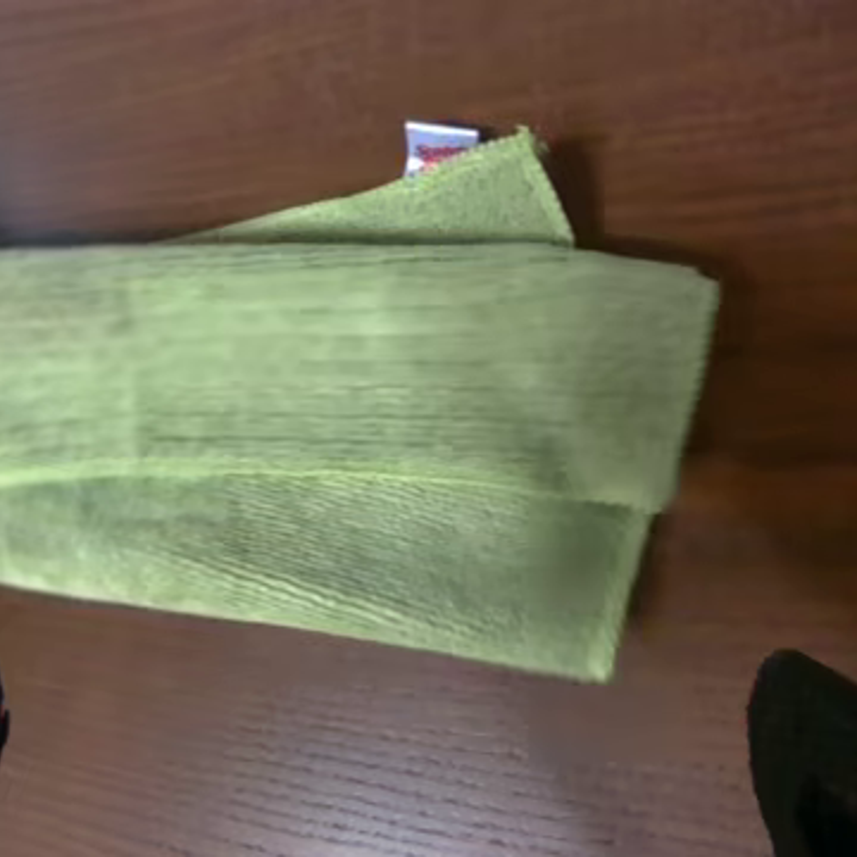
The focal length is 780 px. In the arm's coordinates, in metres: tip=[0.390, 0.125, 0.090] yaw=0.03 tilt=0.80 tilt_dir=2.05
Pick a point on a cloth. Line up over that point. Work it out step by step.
Cloth: at (336, 439)
Where the gripper would land: (541, 680)
Gap right in the picture ≈ -0.046 m
Gap up in the picture ≈ 0.058 m
Picture right, in the arm's axes = (cos(yaw), sin(yaw)) = (cos(0.03), sin(0.03)) = (1.000, 0.030)
Picture up, in the arm's axes = (-sin(yaw), cos(yaw)) = (-0.030, 1.000)
Move = gap right · picture right + gap up · picture up = -0.046 · (1.000, 0.030) + 0.058 · (-0.030, 1.000) = (-0.048, 0.057) m
New position = tip + move = (0.390, 0.125) + (-0.048, 0.057) = (0.342, 0.182) m
Length of the move = √((-0.048)² + 0.057²) = 0.075 m
Lined up before moving (within 0.02 m)? 0.075 ≥ 0.02, so no
